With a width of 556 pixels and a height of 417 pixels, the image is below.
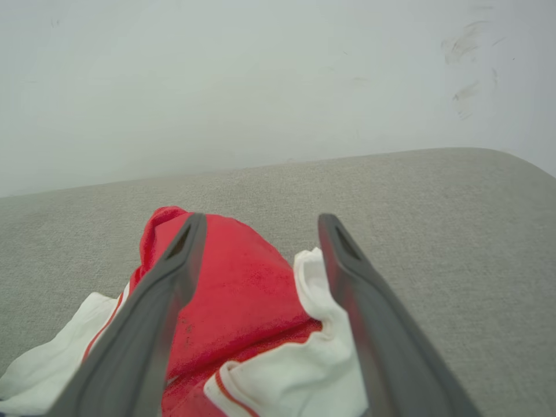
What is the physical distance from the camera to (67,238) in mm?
320

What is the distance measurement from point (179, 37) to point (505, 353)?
1.990ft

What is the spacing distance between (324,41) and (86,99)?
0.491m

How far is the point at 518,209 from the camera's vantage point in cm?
30.2

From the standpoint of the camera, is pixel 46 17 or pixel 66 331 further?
pixel 46 17

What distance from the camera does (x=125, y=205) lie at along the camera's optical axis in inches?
14.72

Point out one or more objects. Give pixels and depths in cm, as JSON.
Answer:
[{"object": "pale wall", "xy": [178, 86], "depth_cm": 54.5}]

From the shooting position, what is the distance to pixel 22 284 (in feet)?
0.866

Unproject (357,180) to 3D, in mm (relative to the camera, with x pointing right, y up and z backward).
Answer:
(100, 37, -370)

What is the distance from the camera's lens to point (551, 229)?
10.83 inches

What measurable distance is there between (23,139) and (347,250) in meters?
0.815

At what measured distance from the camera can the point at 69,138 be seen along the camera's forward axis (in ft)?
1.973

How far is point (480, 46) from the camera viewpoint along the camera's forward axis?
518 mm

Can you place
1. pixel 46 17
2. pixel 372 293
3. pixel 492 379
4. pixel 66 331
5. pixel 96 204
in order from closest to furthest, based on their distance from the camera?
pixel 372 293
pixel 492 379
pixel 66 331
pixel 96 204
pixel 46 17

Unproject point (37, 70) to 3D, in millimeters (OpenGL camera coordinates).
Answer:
(-483, 279, -517)

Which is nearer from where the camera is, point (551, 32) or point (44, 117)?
point (551, 32)

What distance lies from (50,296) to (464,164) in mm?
505

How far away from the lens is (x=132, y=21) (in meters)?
0.478
